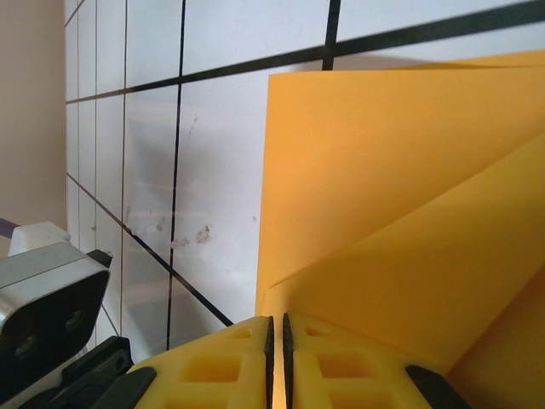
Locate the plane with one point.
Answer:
(383, 170)

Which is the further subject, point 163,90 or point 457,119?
point 163,90

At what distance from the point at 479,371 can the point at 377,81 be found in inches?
2.46

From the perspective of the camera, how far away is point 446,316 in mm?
66

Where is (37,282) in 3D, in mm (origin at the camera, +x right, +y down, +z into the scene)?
(-76, 24, 108)

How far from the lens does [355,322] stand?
81 millimetres

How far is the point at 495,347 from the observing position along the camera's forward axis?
2.39 inches

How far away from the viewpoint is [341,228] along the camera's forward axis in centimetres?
8.5

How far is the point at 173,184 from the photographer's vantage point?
17.8 cm

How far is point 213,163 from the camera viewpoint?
0.143m

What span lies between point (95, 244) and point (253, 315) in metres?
0.284

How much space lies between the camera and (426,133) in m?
0.067

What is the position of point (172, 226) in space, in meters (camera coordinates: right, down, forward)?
(-0.054, 0.010, 0.181)

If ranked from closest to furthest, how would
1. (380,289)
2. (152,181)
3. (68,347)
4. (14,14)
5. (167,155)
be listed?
(380,289), (68,347), (167,155), (152,181), (14,14)

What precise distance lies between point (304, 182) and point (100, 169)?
0.284m

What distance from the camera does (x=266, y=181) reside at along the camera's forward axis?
10.6cm

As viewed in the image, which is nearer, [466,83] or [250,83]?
[466,83]
